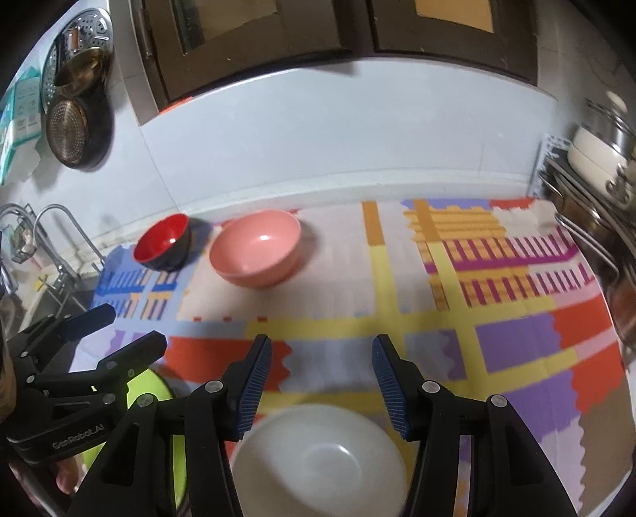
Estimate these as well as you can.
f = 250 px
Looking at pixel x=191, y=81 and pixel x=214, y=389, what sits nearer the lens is pixel x=214, y=389.
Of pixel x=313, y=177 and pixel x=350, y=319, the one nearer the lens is pixel x=350, y=319.
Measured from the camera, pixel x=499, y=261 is 0.281 m away.
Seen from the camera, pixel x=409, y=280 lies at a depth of 0.288 m.
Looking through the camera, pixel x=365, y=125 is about 0.310 m away.
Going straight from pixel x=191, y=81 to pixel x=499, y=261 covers 0.552 m.
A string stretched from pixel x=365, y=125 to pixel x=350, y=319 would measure 0.274 m.
